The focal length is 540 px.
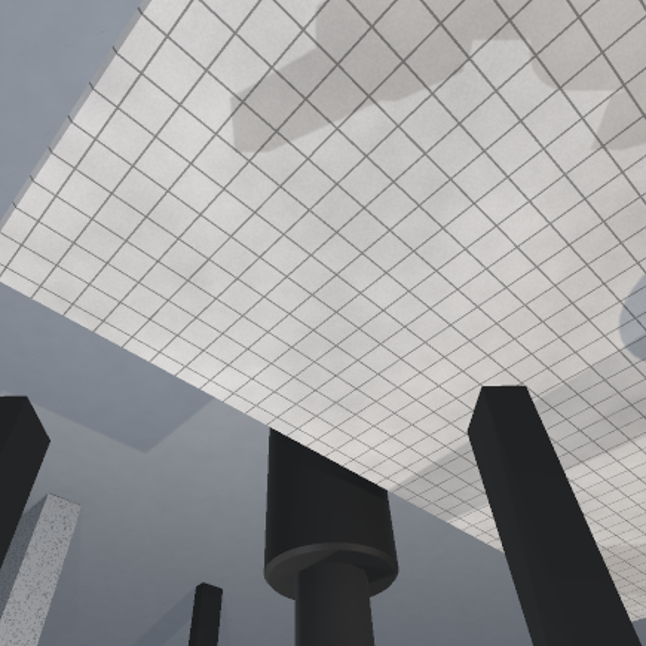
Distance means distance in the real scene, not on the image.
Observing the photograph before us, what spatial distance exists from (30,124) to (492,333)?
94.7 cm

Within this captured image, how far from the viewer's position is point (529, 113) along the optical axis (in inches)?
6.88

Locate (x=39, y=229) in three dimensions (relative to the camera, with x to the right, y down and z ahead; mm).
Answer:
(-106, -35, 195)

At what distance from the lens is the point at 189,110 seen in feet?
0.552

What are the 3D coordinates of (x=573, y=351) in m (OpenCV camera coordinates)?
(0.115, 0.013, 0.251)

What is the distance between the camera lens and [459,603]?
2386 millimetres

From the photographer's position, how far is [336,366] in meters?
0.251

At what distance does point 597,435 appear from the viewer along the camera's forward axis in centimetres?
29.6

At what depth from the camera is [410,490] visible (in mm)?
327

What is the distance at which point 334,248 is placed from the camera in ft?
0.678

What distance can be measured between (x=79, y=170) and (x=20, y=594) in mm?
1698

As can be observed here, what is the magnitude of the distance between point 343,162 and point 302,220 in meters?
0.027

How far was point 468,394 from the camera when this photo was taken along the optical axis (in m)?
0.269

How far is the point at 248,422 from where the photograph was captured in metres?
1.481

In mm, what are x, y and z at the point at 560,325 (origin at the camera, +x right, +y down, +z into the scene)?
(104, 1, 240)

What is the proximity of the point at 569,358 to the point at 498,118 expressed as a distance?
128 mm
